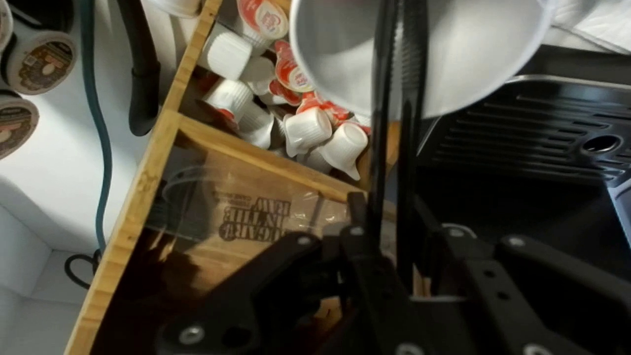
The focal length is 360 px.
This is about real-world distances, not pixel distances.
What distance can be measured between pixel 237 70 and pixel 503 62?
0.156 m

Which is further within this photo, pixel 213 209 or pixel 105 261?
pixel 213 209

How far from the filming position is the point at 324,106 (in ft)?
0.946

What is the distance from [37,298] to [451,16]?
0.969m

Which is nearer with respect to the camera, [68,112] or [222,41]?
[222,41]

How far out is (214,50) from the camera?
22.2cm

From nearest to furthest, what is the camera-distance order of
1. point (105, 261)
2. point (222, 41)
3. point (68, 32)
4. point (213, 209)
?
point (105, 261)
point (213, 209)
point (222, 41)
point (68, 32)

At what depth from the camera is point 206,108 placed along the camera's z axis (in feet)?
0.824

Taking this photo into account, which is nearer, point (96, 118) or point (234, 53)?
point (234, 53)

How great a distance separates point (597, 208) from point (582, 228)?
1.12 inches

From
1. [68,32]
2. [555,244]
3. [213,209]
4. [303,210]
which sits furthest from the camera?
[555,244]

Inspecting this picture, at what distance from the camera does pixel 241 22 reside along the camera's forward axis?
0.231m

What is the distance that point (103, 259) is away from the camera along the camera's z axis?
0.147 meters

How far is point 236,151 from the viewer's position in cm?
17.3

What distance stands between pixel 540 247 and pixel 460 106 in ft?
0.206

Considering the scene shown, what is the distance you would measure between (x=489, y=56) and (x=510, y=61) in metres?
0.010

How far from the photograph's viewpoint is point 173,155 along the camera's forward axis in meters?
0.162

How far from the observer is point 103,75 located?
316 mm

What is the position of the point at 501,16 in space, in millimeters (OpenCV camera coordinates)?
(69, -61, 136)

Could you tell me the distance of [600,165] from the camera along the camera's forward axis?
1.053 ft

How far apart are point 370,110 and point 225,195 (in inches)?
3.15

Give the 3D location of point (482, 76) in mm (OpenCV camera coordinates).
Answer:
(66, -41, 145)

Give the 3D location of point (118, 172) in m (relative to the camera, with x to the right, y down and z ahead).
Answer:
(-0.257, -0.008, 0.466)
